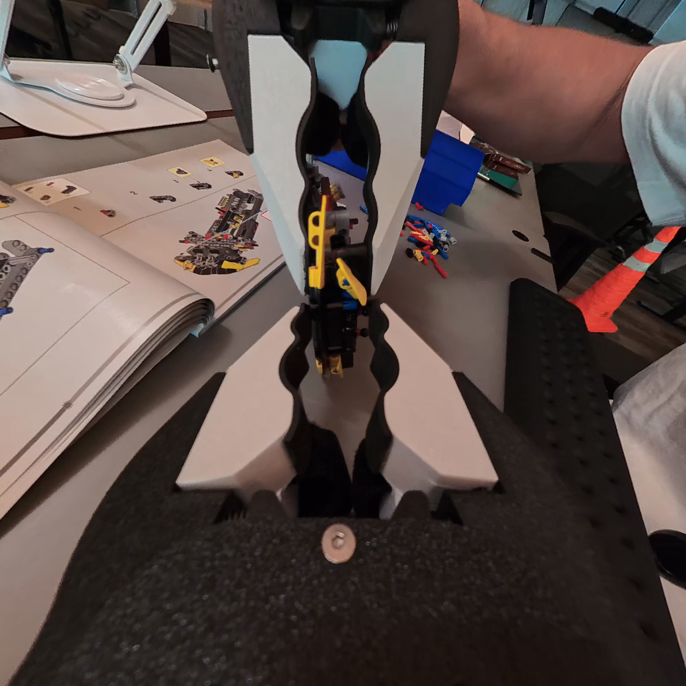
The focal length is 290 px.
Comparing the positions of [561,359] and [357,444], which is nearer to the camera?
[357,444]

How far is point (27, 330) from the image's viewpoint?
5.52 inches

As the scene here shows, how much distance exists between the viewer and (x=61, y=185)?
0.24m

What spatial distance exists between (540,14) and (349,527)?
6.35 meters

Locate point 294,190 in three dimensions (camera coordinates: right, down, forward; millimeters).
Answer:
(-21, -67, 127)

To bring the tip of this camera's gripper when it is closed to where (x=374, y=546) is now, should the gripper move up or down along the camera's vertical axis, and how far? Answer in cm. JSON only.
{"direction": "down", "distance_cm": 4.9}

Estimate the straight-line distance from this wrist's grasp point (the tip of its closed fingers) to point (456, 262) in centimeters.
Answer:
30.4

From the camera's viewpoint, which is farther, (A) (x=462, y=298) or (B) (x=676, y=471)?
(A) (x=462, y=298)

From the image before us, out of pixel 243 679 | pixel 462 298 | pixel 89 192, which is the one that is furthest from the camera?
pixel 462 298

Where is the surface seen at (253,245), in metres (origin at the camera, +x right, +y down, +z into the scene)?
(-0.085, -0.091, 0.271)

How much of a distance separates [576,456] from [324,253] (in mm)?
239

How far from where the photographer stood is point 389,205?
0.13 m

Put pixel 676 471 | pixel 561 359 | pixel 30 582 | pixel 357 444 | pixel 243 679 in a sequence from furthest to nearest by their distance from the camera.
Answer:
pixel 561 359 > pixel 676 471 > pixel 357 444 > pixel 30 582 > pixel 243 679

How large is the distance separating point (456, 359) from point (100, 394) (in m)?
0.26

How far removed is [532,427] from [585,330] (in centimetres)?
21.2

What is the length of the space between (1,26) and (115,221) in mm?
230

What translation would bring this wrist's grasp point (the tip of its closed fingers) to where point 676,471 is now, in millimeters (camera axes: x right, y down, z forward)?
(247, 109, 60)

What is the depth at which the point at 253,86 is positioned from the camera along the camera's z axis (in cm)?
11.6

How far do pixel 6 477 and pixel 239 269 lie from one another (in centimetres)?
17.8

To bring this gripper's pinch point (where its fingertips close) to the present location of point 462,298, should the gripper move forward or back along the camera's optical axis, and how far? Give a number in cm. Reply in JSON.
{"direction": "forward", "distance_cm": 18.8}

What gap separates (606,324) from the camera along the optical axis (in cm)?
192.9

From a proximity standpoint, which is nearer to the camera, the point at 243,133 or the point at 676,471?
the point at 243,133

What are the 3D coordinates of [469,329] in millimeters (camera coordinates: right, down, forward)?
(134, -14, 305)

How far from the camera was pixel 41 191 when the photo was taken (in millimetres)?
224

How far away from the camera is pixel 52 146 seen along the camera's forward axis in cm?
27.1

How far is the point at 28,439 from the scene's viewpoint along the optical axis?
0.12m

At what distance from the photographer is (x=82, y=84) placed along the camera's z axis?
34.0cm
